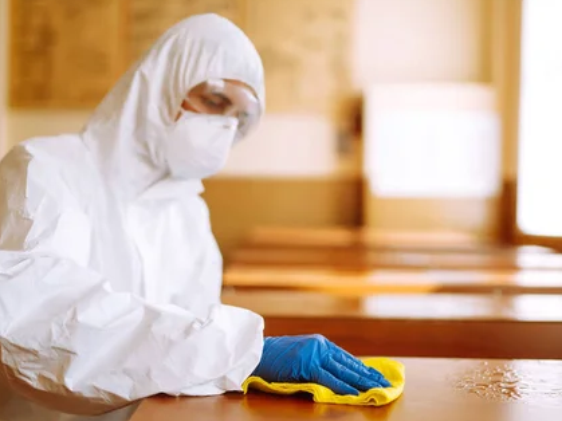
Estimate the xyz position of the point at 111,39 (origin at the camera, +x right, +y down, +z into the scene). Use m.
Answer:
(-1.17, -1.18, 6.25)

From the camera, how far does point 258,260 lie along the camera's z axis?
335 cm

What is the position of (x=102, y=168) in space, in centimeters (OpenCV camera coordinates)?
(-37, -9, 186)

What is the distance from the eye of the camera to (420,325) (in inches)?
76.3

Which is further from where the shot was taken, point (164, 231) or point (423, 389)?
point (164, 231)

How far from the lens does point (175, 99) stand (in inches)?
77.3

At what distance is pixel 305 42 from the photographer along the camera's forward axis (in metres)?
6.18

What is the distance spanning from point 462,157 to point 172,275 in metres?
4.21

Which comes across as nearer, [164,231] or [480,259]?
[164,231]

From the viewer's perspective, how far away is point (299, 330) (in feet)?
6.28

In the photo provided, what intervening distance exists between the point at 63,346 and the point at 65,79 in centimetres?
528

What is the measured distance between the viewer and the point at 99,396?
1210mm

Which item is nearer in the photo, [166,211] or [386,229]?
[166,211]

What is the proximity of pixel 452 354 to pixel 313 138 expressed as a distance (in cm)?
430

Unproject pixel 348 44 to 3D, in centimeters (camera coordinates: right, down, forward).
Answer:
(45, -112, 618)

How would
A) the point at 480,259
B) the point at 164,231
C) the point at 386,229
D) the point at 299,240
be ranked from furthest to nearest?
the point at 386,229 → the point at 299,240 → the point at 480,259 → the point at 164,231

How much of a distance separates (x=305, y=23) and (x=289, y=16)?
4.7 inches

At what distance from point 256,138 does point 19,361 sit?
4964 millimetres

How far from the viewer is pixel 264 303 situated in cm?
210

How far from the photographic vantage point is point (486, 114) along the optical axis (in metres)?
5.92

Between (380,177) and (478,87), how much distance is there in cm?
85

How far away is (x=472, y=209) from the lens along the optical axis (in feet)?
19.7

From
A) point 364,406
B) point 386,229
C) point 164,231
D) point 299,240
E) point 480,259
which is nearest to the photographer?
point 364,406
